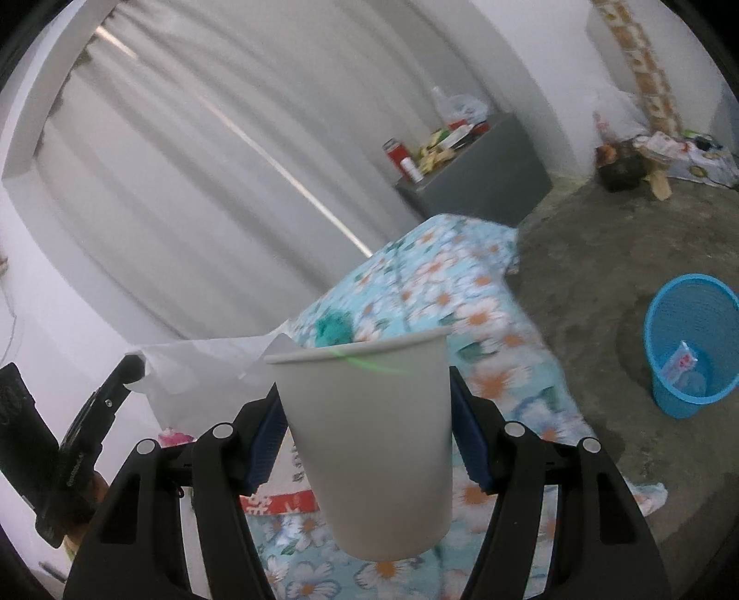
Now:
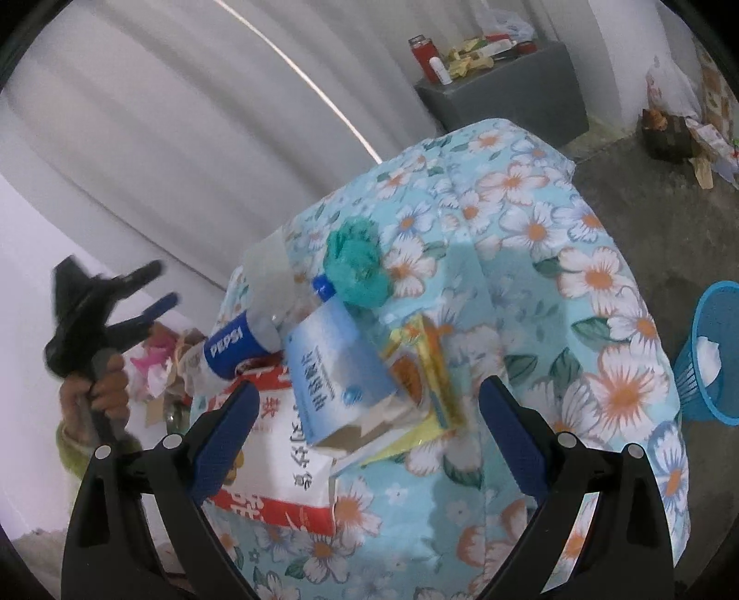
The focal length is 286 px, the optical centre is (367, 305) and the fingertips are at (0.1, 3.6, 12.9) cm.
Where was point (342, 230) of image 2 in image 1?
[323, 319]
